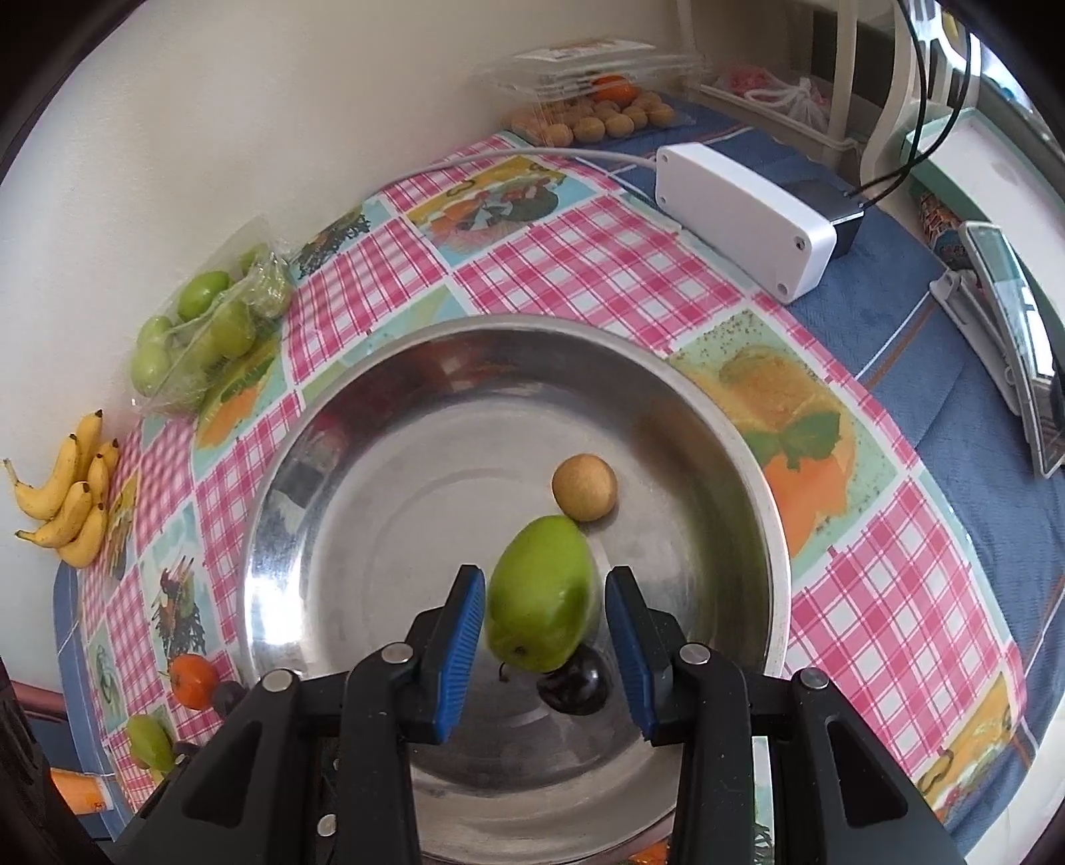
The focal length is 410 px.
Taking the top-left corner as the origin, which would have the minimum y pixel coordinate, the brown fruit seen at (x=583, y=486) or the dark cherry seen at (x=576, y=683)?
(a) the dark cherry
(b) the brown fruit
(b)
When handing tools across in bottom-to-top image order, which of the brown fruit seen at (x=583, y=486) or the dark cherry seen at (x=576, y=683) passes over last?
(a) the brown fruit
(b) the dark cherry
(a)
